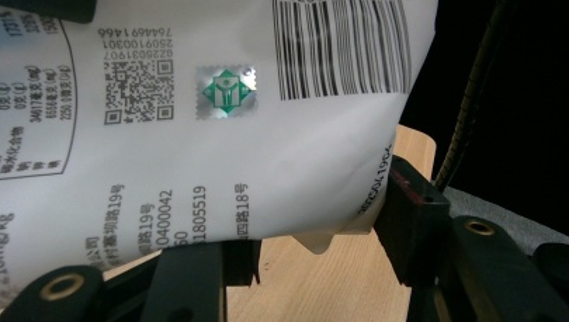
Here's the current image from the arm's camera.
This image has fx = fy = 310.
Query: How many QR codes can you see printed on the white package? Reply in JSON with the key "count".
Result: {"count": 1}
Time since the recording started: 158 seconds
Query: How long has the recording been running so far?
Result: The recording has been running for 158 seconds.
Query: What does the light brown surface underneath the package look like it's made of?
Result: It looks like it's made of wood or a wood-look laminate.
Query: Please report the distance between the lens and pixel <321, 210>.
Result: 0.070m
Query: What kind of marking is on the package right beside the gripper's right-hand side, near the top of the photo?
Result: Black barcode stripes
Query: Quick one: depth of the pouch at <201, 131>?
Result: 0.065m
